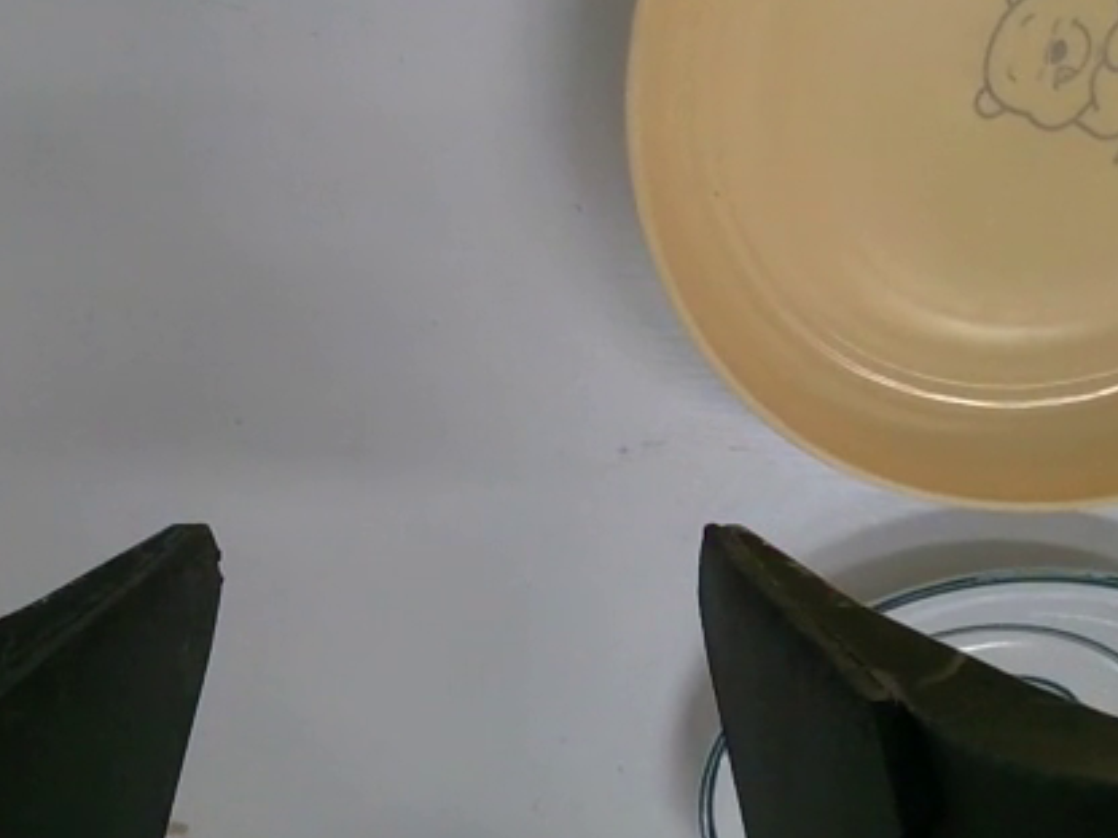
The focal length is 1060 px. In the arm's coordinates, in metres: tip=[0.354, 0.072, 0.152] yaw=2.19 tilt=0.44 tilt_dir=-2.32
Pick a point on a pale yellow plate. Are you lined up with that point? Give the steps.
Pale yellow plate: pixel (987, 79)
Spot straight below the gripper: (515, 265)
Error right in the image ≈ 0.103 m
Error up in the image ≈ 0.048 m
Image right, in the arm's axes = (cos(yaw), sin(yaw)) = (cos(2.19), sin(2.19)) = (-0.580, 0.814)
Image up, in the arm's axes = (-sin(yaw), cos(yaw)) = (-0.814, -0.580)
Move = error right × image right + error up × image up = 0.103 × (-0.580, 0.814) + 0.048 × (-0.814, -0.580) = (-0.099, 0.056) m
New position = tip + move = (0.354, 0.072) + (-0.099, 0.056) = (0.255, 0.128) m
Length of the move = √((-0.099)² + 0.056²) = 0.114 m
Lined up (within 0.02 m)? 0.114 ≥ 0.02, so no
